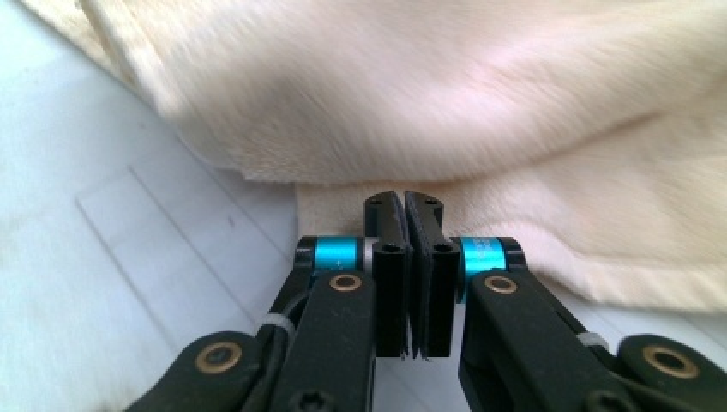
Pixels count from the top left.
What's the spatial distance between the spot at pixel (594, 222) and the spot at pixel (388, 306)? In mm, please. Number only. 81
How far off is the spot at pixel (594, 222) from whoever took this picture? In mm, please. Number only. 119
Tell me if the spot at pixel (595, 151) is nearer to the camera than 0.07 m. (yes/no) no
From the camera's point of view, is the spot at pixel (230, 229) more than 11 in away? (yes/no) no
